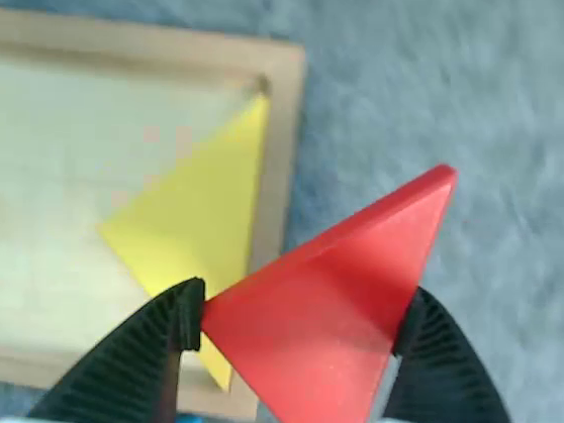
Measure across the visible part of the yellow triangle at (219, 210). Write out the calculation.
True size ≈ 3.4 cm
Edge pixels: (181, 164), (250, 247)
Size in the image = √((250 - 181)² + (247 - 164)²) = 108 px
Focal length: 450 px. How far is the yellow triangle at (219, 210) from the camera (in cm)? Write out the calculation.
Depth = focal length · true size / size in the image = 450 · 3.4 / 108 = 14.2 cm
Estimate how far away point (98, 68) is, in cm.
14.3
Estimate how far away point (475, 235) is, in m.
0.152
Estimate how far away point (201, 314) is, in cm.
11.3
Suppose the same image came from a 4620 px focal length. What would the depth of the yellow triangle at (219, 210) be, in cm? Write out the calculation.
Depth = focal length · true size / size in the image = 4620 · 3.4 / 108 = 145.4 cm
